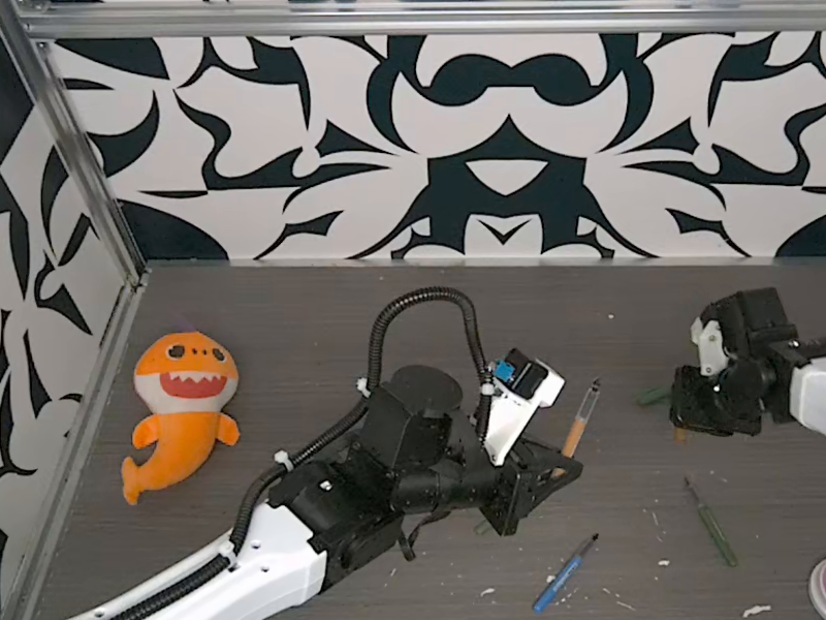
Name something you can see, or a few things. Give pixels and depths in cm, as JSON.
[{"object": "orange shark plush toy", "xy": [186, 382], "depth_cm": 98.9}, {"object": "blue pen", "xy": [556, 588], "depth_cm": 90.0}]
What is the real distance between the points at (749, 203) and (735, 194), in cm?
3.1
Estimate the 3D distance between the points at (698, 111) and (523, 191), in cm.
27.5
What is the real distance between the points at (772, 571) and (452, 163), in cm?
69.8
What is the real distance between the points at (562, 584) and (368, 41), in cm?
71.8
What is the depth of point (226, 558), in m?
0.50
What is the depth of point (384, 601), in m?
0.90
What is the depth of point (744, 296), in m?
0.78
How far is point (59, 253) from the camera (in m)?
1.10
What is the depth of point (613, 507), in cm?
97.8
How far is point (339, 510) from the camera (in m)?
0.56
